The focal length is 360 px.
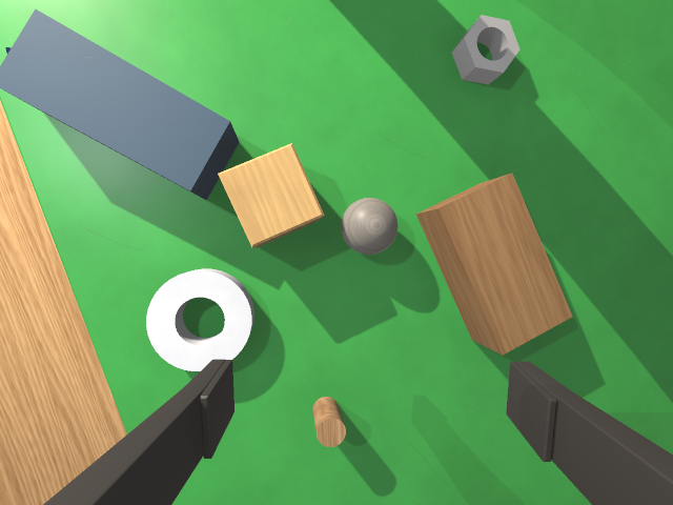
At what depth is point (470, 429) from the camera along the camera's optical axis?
0.29m

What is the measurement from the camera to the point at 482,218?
24.5 cm

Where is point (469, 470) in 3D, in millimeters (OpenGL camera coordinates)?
(107, -175, -291)

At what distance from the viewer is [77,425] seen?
89.1cm

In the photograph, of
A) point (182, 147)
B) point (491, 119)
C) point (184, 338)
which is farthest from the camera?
point (491, 119)

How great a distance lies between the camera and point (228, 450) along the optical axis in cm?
26.4

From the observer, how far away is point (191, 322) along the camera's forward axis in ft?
0.85

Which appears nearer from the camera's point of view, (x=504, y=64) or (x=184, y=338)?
(x=184, y=338)

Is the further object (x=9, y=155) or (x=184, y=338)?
(x=9, y=155)

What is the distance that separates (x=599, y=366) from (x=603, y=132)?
19.6 cm

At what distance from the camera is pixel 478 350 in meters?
0.29

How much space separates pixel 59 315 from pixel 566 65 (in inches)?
42.70

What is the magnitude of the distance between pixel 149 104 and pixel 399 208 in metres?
0.18

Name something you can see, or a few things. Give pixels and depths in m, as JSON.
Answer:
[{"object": "nut", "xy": [494, 41], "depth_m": 0.278}, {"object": "block", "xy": [495, 264], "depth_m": 0.246}, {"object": "cylinder", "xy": [328, 422], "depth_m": 0.239}, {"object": "cube", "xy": [271, 196], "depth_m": 0.218}, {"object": "ball", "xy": [369, 225], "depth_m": 0.236}]

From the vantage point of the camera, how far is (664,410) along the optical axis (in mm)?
315

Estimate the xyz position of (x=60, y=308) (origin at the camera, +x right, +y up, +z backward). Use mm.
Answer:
(-671, -137, -881)

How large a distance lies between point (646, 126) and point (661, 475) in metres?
0.35

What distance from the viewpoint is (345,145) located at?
0.894ft
